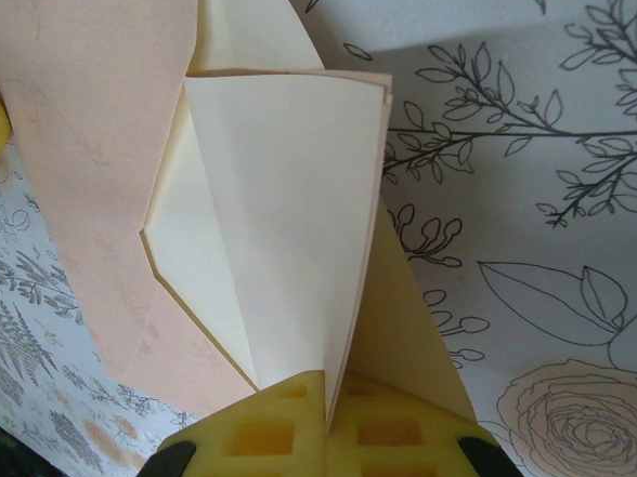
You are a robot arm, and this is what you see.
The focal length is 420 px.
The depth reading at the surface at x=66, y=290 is 0.191 m.
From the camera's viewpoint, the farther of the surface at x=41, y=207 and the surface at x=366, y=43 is the surface at x=41, y=207.
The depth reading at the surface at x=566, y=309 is 0.076 m.
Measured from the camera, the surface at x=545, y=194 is 0.069 m away.
